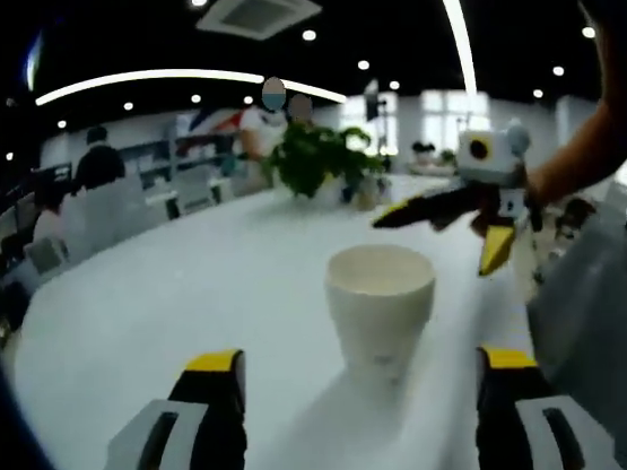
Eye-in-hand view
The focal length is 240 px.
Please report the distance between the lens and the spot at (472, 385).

14.6 cm

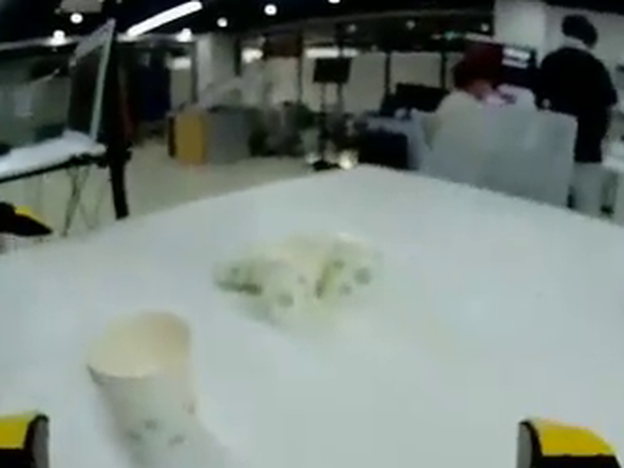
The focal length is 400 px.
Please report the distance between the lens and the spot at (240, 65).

540.7 cm

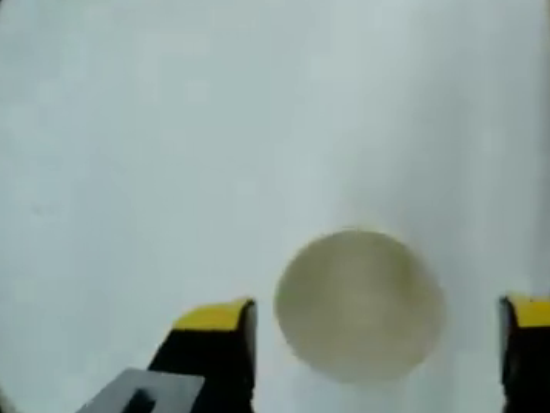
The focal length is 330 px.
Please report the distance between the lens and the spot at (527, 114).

19.7 cm

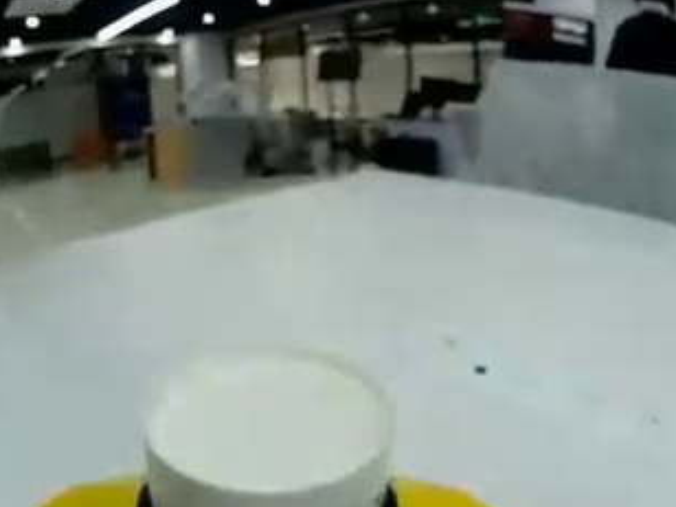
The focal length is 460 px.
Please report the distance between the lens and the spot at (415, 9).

493.8 cm

